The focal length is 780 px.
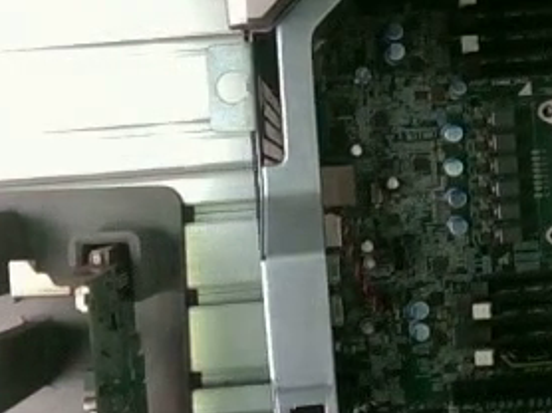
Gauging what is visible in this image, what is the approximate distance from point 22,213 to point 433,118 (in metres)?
0.196

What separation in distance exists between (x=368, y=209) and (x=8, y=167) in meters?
0.173

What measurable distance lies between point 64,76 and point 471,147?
0.635 ft

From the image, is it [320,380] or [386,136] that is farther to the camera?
[386,136]

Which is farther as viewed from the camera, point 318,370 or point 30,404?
point 30,404

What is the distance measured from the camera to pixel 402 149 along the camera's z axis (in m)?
0.346

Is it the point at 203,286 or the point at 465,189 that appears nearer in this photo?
the point at 465,189

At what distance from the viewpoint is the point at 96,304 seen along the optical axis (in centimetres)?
29.6

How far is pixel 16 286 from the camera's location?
256 millimetres

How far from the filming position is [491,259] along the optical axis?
0.344 meters

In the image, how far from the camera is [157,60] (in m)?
0.377

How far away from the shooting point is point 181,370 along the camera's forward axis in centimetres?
37.6

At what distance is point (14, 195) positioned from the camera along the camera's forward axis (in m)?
0.379

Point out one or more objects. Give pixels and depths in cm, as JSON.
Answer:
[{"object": "gpu", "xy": [116, 382], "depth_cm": 31.4}]

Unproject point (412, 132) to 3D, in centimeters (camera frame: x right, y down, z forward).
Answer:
(6.1, -3.3, 34.6)

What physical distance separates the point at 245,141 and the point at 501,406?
0.557 feet

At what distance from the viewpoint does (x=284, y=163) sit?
0.717 feet

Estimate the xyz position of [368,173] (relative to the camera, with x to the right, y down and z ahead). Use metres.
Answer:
(0.042, -0.015, 0.347)
